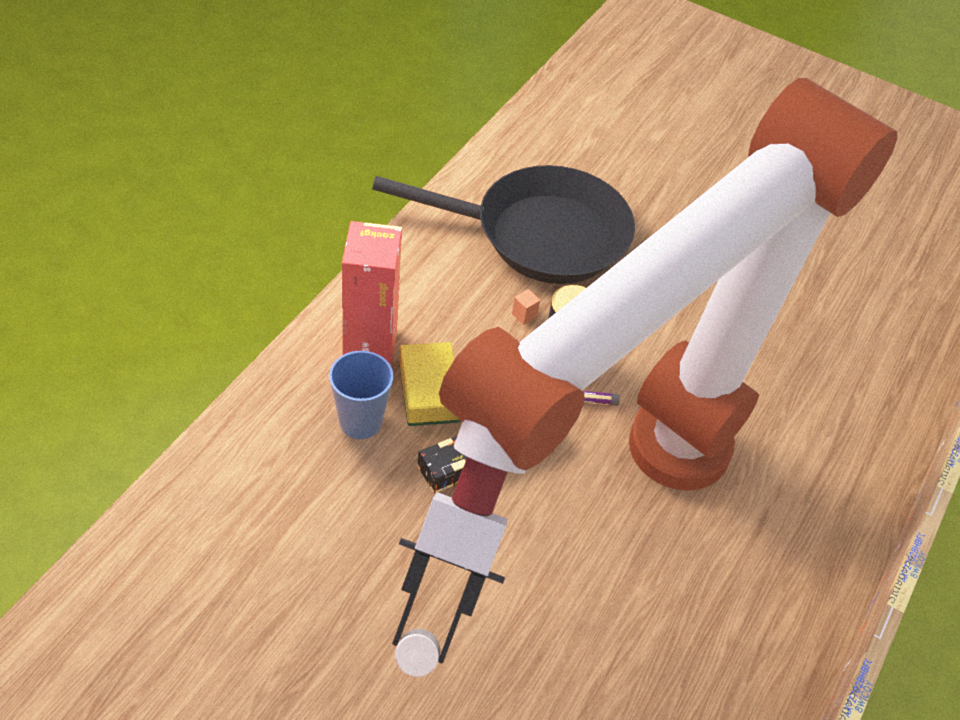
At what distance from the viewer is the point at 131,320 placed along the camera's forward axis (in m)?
2.75

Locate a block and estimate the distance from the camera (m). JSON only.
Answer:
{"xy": [525, 306], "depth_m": 1.711}

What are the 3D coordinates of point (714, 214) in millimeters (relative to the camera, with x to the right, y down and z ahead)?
(245, -152, 1239)

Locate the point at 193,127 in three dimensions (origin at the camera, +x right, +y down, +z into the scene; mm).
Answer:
(-770, -625, 3193)

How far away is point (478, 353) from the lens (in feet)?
4.05

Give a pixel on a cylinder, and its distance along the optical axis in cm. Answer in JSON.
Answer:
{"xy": [417, 652], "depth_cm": 127.6}

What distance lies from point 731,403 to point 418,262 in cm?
56.0

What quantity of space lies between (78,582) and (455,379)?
0.55m

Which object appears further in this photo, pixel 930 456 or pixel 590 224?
pixel 590 224

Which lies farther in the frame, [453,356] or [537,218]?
[537,218]

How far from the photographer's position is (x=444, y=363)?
5.337 feet

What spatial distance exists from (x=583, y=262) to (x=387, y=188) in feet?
1.05

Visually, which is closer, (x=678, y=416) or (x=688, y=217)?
(x=688, y=217)

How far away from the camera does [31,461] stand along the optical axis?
249.2 centimetres

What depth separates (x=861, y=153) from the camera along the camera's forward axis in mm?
1212

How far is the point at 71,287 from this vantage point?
2.80m

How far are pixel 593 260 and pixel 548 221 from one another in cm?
10.4

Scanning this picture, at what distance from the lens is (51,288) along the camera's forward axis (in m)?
2.79

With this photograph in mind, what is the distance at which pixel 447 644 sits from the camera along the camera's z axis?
1.28 metres
